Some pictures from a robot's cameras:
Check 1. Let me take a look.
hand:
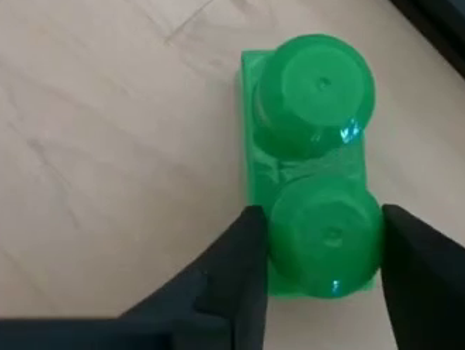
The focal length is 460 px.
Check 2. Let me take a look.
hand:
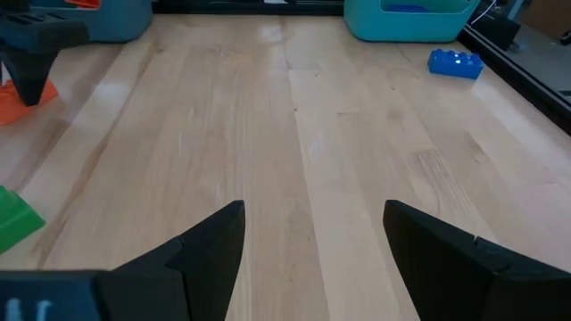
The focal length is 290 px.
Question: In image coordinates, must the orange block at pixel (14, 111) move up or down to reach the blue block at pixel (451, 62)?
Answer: Up

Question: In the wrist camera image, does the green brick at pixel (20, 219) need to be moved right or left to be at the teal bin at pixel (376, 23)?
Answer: Right

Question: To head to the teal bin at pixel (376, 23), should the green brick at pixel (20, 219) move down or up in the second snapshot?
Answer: Up

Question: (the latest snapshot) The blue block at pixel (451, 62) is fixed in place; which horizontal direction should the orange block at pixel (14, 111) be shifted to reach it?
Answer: Right

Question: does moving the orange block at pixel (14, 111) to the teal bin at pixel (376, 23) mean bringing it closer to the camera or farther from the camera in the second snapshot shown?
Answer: Farther

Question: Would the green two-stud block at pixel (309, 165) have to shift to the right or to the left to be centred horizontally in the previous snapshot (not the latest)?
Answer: Left

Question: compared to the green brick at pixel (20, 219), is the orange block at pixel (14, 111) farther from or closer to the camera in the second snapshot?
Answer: Farther

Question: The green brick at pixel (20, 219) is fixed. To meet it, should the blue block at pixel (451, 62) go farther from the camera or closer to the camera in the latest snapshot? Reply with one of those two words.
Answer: Closer

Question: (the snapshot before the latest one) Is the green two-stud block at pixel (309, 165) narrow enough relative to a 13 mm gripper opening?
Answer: No

